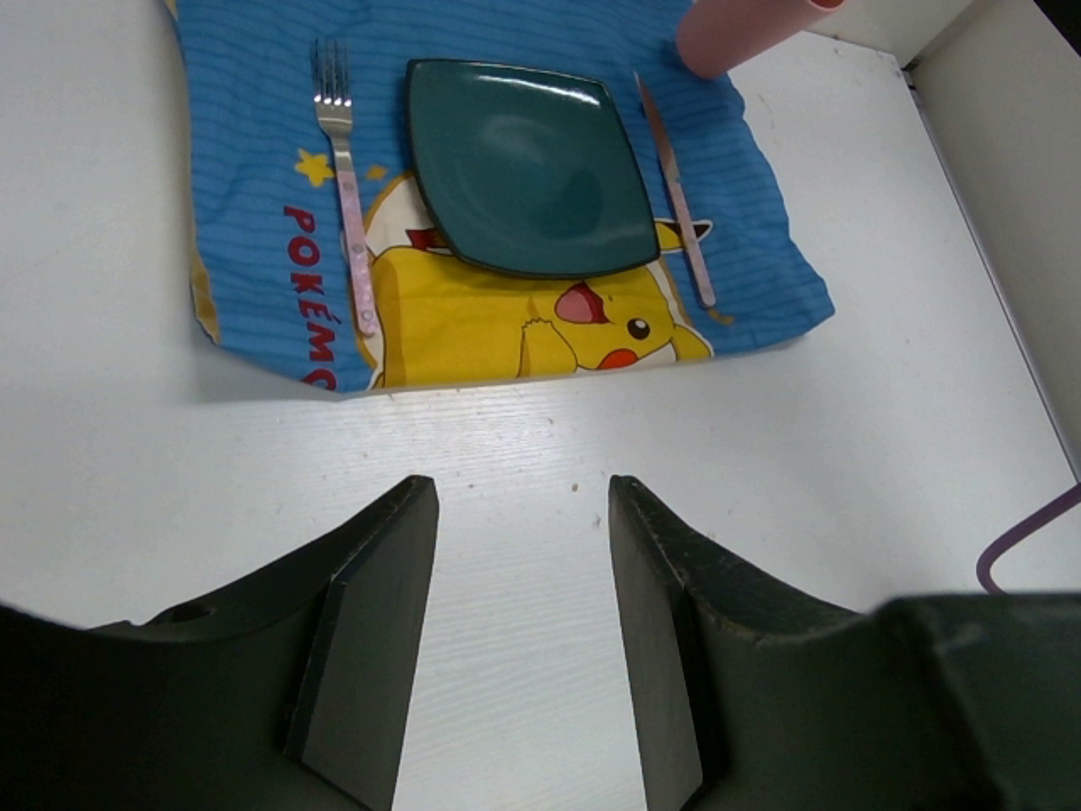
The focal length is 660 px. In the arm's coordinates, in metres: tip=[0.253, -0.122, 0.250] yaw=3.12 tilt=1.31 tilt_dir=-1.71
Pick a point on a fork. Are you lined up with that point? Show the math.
Fork: at (328, 54)
Where the gripper would land, going straight down: (362, 608)
Gap right in the image ≈ -0.063 m
Gap up in the image ≈ 0.360 m
Image right, in the arm's axes = (cos(yaw), sin(yaw)) = (cos(3.12), sin(3.12)) = (-1.000, 0.022)
Image up, in the arm's axes = (-sin(yaw), cos(yaw)) = (-0.022, -1.000)
Move = gap right × image right + gap up × image up = -0.063 × (-1.000, 0.022) + 0.360 × (-0.022, -1.000) = (0.055, -0.361) m
Target = tip + move = (0.253, -0.122) + (0.055, -0.361) = (0.308, -0.483) m
Length of the move = √(0.055² + (-0.361)²) = 0.365 m
Lined up (within 0.02 m)? 0.365 ≥ 0.02, so no
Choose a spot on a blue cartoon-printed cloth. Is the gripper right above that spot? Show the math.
Blue cartoon-printed cloth: at (267, 274)
Where the gripper would land, going straight down: (362, 608)
Gap right in the image ≈ -0.075 m
Gap up in the image ≈ 0.179 m
Image right, in the arm's axes = (cos(yaw), sin(yaw)) = (cos(3.12), sin(3.12)) = (-1.000, 0.022)
Image up, in the arm's axes = (-sin(yaw), cos(yaw)) = (-0.022, -1.000)
Move = gap right × image right + gap up × image up = -0.075 × (-1.000, 0.022) + 0.179 × (-0.022, -1.000) = (0.071, -0.181) m
Target = tip + move = (0.253, -0.122) + (0.071, -0.181) = (0.324, -0.303) m
Length of the move = √(0.071² + (-0.181)²) = 0.194 m
Lined up (within 0.02 m)? 0.194 ≥ 0.02, so no
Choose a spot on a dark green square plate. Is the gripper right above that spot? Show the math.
Dark green square plate: at (524, 159)
Where the gripper would land, going straight down: (362, 608)
Gap right in the image ≈ 0.080 m
Gap up in the image ≈ 0.316 m
Image right, in the arm's axes = (cos(yaw), sin(yaw)) = (cos(3.12), sin(3.12)) = (-1.000, 0.022)
Image up, in the arm's axes = (-sin(yaw), cos(yaw)) = (-0.022, -1.000)
Move = gap right × image right + gap up × image up = 0.080 × (-1.000, 0.022) + 0.316 × (-0.022, -1.000) = (-0.087, -0.314) m
Target = tip + move = (0.253, -0.122) + (-0.087, -0.314) = (0.166, -0.436) m
Length of the move = √((-0.087)² + (-0.314)²) = 0.326 m
Lined up (within 0.02 m)? 0.326 ≥ 0.02, so no
